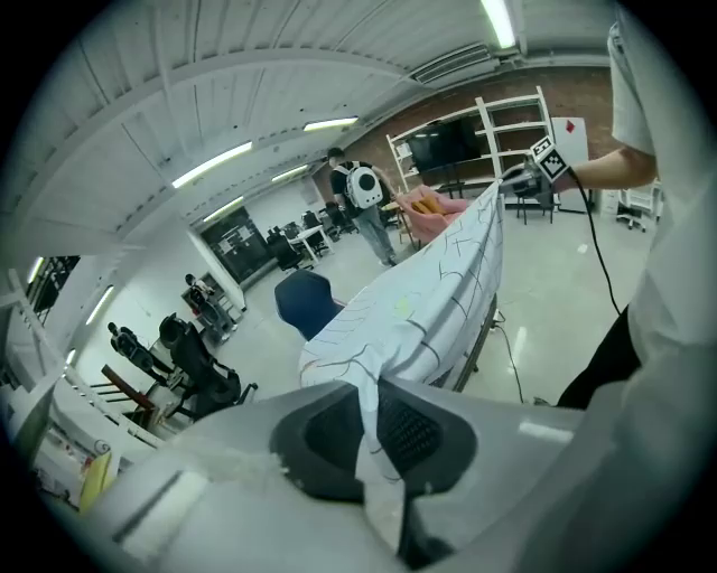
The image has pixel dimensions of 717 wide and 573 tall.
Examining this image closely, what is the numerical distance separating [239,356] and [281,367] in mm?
1150

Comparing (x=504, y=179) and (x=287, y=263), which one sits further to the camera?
(x=287, y=263)

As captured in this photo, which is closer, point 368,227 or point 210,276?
point 368,227

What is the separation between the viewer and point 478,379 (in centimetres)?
88.6

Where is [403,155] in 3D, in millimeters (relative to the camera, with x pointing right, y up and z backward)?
(836, 2894, -2894)

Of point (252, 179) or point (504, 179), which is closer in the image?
point (504, 179)

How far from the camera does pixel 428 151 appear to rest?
2.411 meters

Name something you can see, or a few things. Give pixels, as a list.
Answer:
- cloth (426, 303)

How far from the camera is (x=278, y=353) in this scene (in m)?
1.885

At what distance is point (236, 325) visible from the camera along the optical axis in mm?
3140

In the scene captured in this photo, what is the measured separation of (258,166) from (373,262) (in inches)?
147.75

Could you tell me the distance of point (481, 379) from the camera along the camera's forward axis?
0.879m

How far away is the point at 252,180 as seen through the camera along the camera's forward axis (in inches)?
142.38

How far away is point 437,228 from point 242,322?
3.941m

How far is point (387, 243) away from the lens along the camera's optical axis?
2316 millimetres

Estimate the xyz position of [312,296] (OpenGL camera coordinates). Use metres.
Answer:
(-0.382, -0.021, -1.216)

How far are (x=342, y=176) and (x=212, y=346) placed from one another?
395.4 centimetres

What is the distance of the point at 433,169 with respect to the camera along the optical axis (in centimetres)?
261.5
